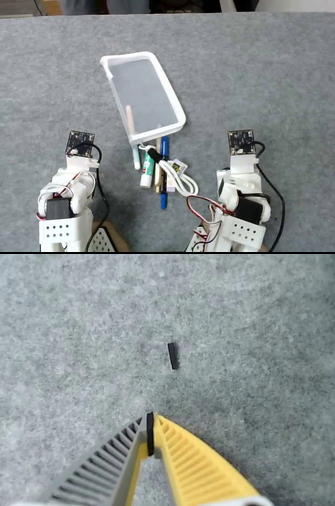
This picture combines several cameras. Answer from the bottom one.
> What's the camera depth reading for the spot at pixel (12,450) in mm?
It's roughly 143 millimetres from the lens.
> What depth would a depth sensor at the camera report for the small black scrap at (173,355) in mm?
Around 136 millimetres.
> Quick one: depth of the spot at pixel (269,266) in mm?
The depth is 135 millimetres.
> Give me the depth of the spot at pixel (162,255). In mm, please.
The spot at pixel (162,255) sits about 141 millimetres away.
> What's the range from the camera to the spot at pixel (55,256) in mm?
147 millimetres.
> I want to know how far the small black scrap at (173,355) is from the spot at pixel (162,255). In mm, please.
Close to 51 millimetres.
